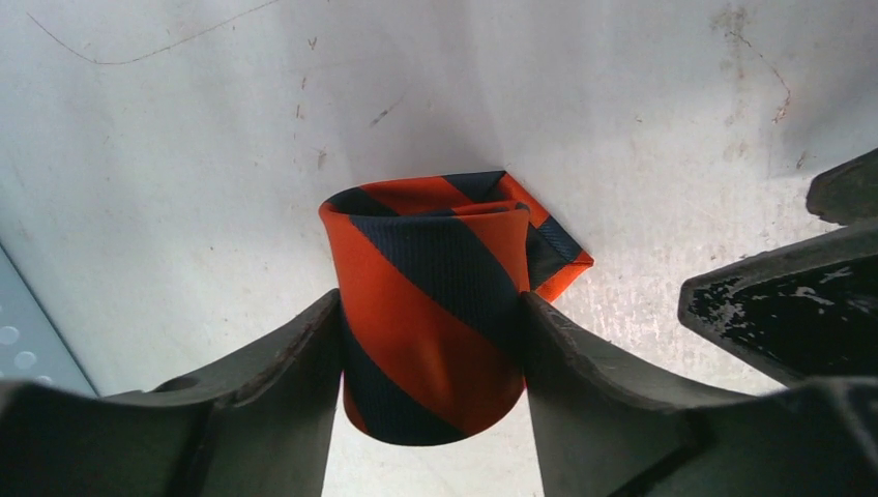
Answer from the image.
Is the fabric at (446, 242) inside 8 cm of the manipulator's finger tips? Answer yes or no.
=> Yes
